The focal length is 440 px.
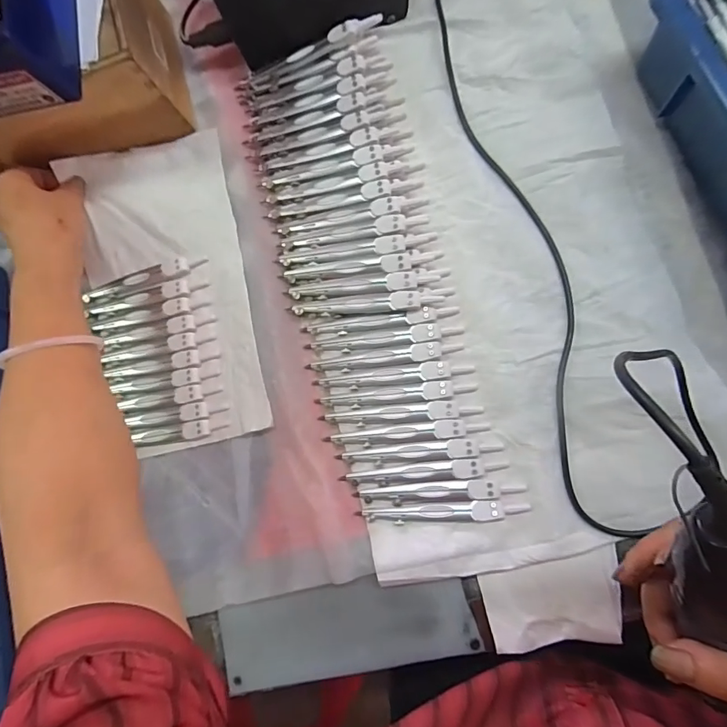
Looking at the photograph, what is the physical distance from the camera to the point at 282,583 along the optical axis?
1.145ft

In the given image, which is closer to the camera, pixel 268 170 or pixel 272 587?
pixel 272 587

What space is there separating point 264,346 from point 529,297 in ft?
0.72

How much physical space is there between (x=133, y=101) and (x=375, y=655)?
1.579 feet

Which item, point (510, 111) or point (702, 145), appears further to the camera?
point (510, 111)

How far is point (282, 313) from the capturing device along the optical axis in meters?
0.38

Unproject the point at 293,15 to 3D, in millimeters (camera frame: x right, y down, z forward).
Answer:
(-57, -282, 359)

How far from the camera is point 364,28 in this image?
375mm

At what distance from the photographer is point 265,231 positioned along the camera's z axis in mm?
393

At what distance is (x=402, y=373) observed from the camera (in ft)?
1.19

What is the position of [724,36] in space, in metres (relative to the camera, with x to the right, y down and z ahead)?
(0.238, -0.215, 0.292)

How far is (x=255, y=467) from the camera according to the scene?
37.8cm

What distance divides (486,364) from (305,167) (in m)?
0.23

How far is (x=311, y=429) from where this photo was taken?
0.36m

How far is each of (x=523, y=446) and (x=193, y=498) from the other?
27.7cm

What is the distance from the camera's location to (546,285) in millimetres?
355

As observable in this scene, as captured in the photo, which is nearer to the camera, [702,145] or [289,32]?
[702,145]

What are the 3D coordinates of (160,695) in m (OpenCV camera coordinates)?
(-0.093, 0.152, 0.203)

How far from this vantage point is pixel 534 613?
1.066 feet

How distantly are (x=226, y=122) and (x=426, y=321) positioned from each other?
0.26 m

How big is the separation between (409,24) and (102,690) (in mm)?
511
